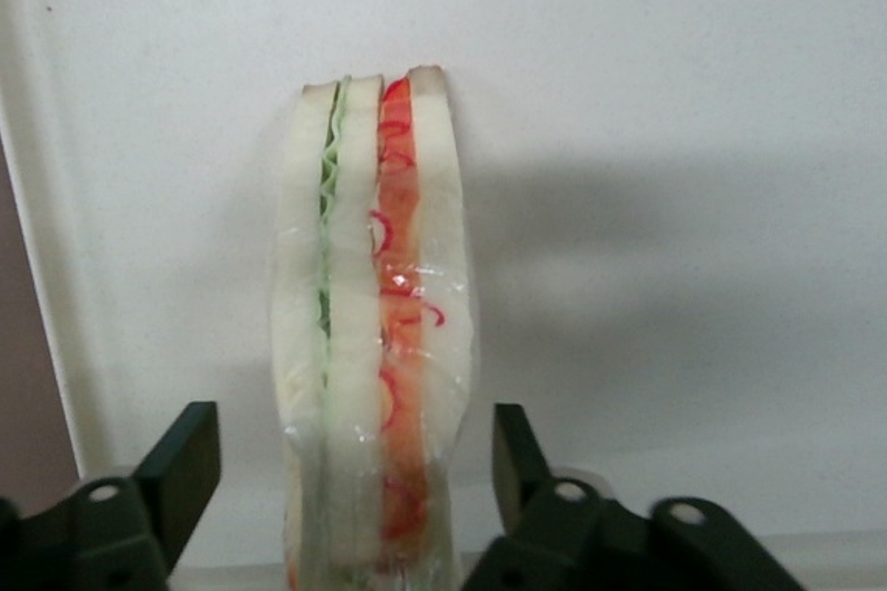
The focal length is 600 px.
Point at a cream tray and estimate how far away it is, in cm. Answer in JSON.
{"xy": [678, 82], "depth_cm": 19.5}
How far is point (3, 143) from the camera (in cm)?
20.0
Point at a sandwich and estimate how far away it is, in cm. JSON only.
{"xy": [369, 315], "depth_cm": 13.7}
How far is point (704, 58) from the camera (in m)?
0.193
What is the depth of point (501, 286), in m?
0.211
